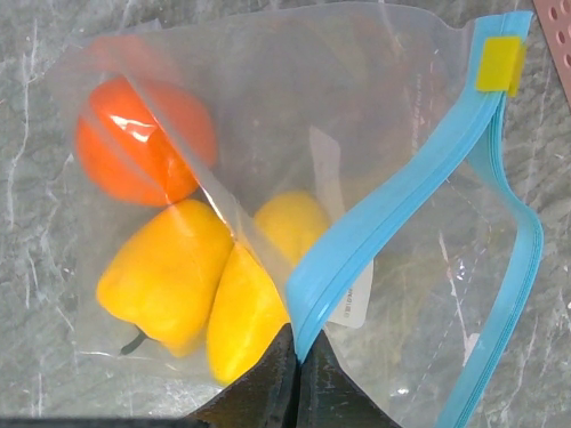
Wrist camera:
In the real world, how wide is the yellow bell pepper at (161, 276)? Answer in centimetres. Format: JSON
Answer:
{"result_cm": 6}
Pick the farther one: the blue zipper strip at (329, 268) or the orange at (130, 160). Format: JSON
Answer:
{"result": "orange"}
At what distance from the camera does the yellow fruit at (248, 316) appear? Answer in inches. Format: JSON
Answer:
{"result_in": 11}
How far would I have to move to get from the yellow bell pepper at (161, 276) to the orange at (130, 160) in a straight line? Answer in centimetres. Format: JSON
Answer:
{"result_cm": 7}
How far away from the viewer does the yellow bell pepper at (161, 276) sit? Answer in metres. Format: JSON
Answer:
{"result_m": 0.27}
